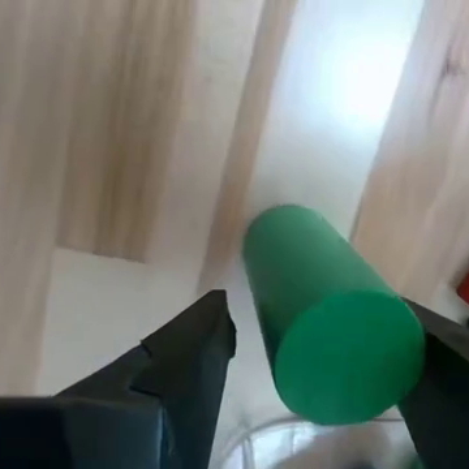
The green cylinder located at (327, 313) lies roughly 4 centimeters from the fingertips.
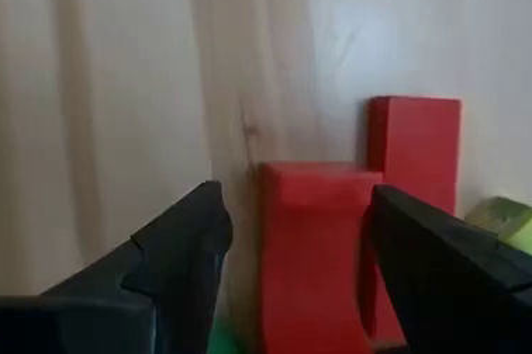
The red arch-shaped block located at (310, 250) lies roughly 2 centimeters from the fingertips.
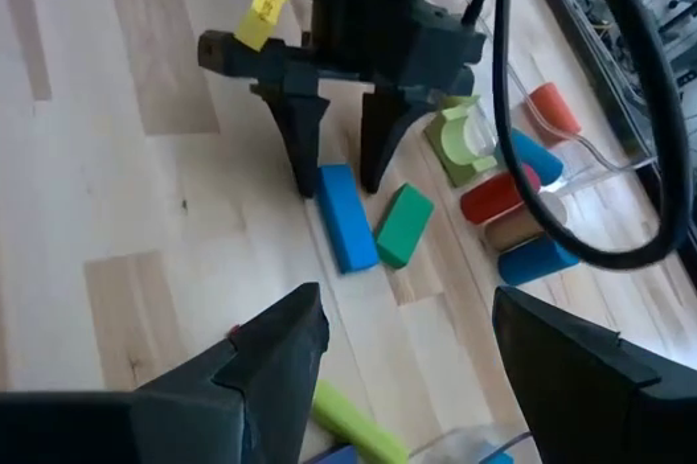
The green block lies roughly 20 centimeters from the fingertips.
